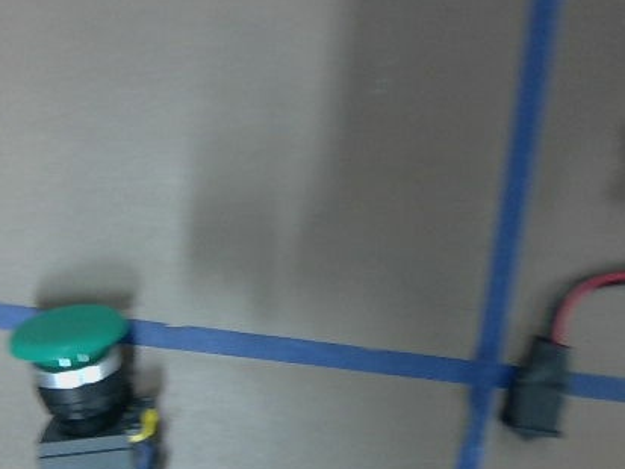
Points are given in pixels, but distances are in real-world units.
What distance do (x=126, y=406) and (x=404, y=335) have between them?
0.359 feet

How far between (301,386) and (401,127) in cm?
10.5

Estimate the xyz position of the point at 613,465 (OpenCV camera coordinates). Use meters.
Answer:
(0.124, 0.095, 0.282)

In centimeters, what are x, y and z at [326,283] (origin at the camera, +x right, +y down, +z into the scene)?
(0.5, 1.9, 26.4)

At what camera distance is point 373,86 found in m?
0.252

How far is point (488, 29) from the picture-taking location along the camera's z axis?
24.9cm

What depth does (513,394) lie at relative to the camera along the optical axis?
0.883 ft

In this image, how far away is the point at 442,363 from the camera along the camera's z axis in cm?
27.0

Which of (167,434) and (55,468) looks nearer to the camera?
(55,468)

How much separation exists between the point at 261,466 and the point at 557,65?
0.617ft

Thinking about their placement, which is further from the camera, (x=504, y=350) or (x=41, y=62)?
(x=504, y=350)

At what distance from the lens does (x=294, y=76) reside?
0.820 ft

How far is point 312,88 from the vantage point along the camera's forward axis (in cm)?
25.1

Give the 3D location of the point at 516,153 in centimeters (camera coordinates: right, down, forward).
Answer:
(7.4, -2.9, 25.7)

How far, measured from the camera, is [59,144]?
25.1 centimetres

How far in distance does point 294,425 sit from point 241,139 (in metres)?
0.113

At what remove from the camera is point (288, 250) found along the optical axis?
26.1cm

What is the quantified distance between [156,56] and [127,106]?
0.020 m

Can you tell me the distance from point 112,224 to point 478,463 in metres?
0.172

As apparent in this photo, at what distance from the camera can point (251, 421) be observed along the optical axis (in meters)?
0.272

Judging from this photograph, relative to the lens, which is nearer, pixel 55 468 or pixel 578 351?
pixel 55 468
